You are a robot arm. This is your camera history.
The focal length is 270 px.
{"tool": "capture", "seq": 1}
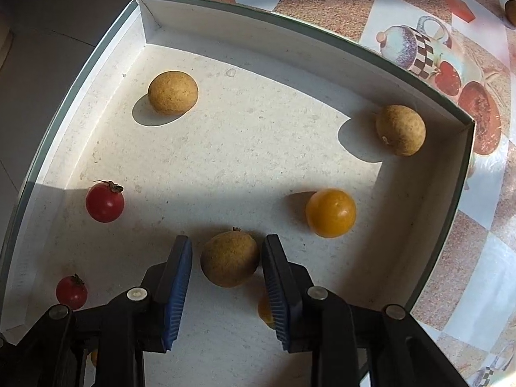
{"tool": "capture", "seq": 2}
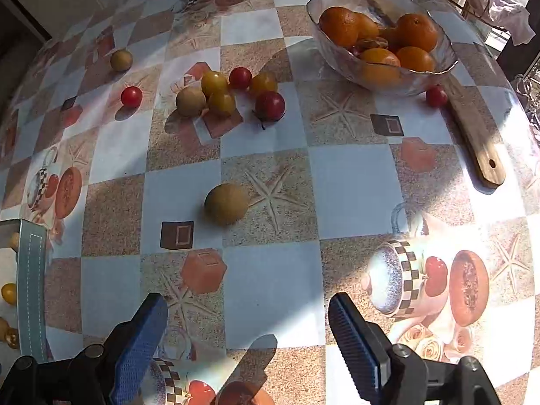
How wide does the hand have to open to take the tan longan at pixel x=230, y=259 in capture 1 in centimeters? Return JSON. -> {"answer_cm": 3}
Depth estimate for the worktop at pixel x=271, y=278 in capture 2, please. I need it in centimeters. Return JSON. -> {"answer_cm": 16}
